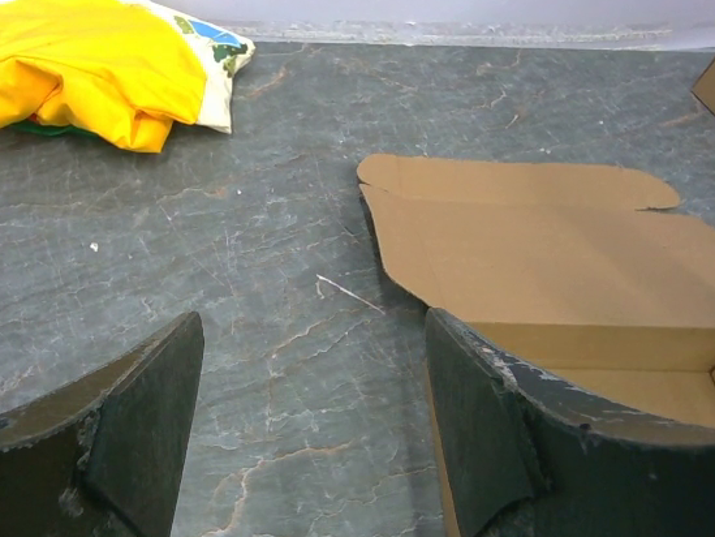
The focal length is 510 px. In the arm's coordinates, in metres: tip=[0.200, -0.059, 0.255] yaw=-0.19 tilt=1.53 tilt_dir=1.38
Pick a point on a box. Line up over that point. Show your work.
Box: at (569, 279)
Spot straight below the gripper: (272, 501)
Offset right in the picture ~ 0.254 m
Offset up in the picture ~ 0.177 m
Picture right, in the arm's axes = (cos(yaw), sin(yaw)) = (cos(-0.19), sin(-0.19)) = (0.982, -0.189)
Picture up, in the arm's axes = (-sin(yaw), cos(yaw)) = (0.189, 0.982)
Move = offset right * picture right + offset up * picture up = 0.254 * (0.982, -0.189) + 0.177 * (0.189, 0.982) = (0.283, 0.126) m
New position = tip + move = (0.200, -0.059) + (0.283, 0.126) = (0.483, 0.067) m
Distance to move = sqrt(0.283**2 + 0.126**2) = 0.310 m
Lined up already (within 0.02 m)? 0.310 >= 0.02, so no
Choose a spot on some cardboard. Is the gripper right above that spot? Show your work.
Cardboard: at (595, 286)
Spot straight below the gripper: (272, 501)
Offset right in the picture ~ 0.274 m
Offset up in the picture ~ 0.169 m
Picture right, in the arm's axes = (cos(yaw), sin(yaw)) = (cos(-0.19), sin(-0.19)) = (0.982, -0.189)
Picture up, in the arm's axes = (-sin(yaw), cos(yaw)) = (0.189, 0.982)
Move = offset right * picture right + offset up * picture up = 0.274 * (0.982, -0.189) + 0.169 * (0.189, 0.982) = (0.301, 0.114) m
New position = tip + move = (0.200, -0.059) + (0.301, 0.114) = (0.501, 0.055) m
Distance to move = sqrt(0.301**2 + 0.114**2) = 0.322 m
Lined up (within 0.02 m)? 0.322 >= 0.02, so no
